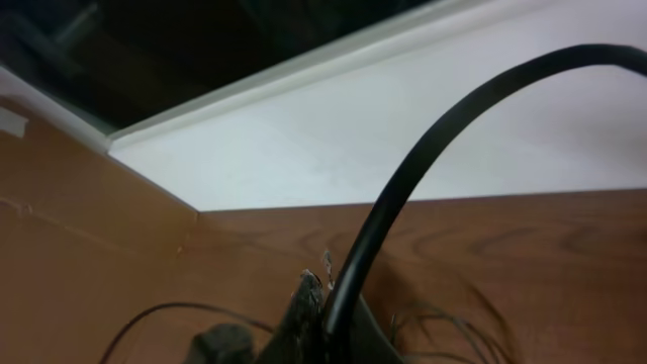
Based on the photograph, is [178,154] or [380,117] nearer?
[380,117]

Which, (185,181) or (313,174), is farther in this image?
(185,181)

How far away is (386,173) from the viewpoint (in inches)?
25.44

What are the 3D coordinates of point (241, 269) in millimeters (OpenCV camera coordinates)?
(-213, 239, 881)

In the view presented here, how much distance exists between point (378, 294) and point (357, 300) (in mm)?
598

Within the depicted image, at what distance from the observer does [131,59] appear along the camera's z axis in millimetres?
643

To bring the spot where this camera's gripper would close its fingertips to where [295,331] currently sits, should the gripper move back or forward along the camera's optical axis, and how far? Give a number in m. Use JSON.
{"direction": "back", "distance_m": 0.031}

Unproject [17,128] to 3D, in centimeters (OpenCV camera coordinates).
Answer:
(-72.9, -12.4, 78.2)

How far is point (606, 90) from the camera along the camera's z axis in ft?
1.250

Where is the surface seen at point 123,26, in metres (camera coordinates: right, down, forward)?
(-0.349, -0.273, 0.577)

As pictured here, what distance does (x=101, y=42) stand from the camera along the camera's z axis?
629mm

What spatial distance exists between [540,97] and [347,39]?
26.3 cm

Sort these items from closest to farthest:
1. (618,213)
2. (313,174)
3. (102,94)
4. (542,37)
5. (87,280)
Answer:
1. (542,37)
2. (618,213)
3. (313,174)
4. (102,94)
5. (87,280)

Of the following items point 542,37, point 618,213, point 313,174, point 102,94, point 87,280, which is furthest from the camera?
point 87,280

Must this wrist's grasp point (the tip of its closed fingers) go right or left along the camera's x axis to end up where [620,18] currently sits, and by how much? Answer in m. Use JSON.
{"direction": "right", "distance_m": 0.292}

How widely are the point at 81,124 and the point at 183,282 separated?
0.528 metres

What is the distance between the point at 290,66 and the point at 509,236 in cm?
46.7

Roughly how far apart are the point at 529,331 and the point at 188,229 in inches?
39.55

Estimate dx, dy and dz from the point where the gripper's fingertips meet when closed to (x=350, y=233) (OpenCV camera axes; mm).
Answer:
(68, 85, 656)

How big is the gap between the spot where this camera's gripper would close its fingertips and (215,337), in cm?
35.2

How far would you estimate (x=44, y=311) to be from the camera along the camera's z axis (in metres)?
0.799

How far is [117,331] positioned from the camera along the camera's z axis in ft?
3.050

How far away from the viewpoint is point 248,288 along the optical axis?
0.826m

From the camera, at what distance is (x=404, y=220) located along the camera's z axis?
2.269 ft

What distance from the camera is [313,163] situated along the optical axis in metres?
0.691

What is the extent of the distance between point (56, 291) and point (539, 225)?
108.9cm

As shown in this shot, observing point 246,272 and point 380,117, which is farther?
point 246,272
